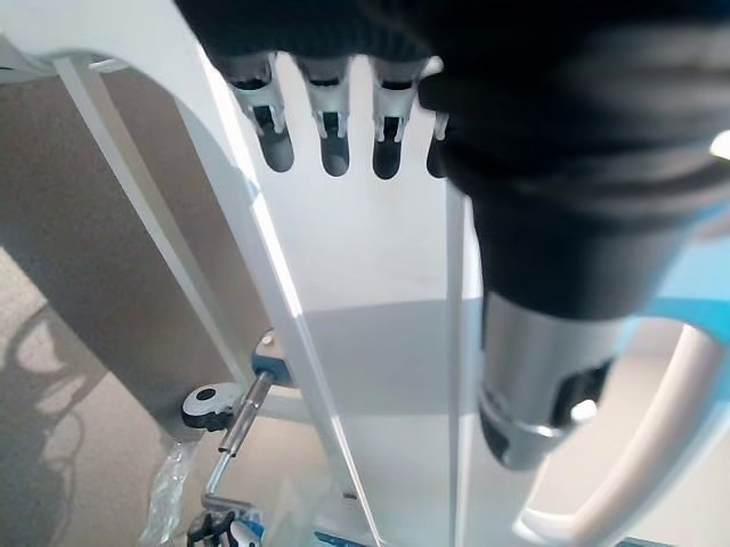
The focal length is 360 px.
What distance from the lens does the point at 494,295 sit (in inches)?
2.87

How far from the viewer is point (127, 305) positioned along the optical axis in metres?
0.60

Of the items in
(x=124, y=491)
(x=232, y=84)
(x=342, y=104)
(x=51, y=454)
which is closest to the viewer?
(x=232, y=84)

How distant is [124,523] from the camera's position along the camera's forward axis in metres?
0.65

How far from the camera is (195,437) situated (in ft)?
2.51

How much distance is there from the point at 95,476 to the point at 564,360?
0.78 m

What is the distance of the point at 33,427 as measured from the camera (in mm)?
503

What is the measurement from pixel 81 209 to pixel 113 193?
0.173 ft

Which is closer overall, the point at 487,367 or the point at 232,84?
the point at 487,367

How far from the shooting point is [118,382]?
602 millimetres

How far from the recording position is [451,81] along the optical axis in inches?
2.19

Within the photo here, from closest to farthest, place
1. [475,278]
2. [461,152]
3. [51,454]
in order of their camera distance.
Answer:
[461,152], [475,278], [51,454]

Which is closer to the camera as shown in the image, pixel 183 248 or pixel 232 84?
pixel 232 84

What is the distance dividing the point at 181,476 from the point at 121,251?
47.2 cm

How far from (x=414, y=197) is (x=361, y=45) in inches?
4.75

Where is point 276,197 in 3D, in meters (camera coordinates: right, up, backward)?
(-0.055, 0.055, -0.207)

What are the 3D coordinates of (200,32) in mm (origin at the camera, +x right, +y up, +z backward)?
(-35, 53, -74)

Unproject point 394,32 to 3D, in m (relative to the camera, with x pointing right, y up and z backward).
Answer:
(0.004, 0.046, -0.064)

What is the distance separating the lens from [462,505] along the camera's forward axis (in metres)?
0.37

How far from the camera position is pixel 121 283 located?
1.912 feet

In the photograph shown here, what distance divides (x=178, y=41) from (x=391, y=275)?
0.499 ft

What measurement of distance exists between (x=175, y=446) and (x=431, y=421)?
2.148 ft

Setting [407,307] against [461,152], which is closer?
[461,152]
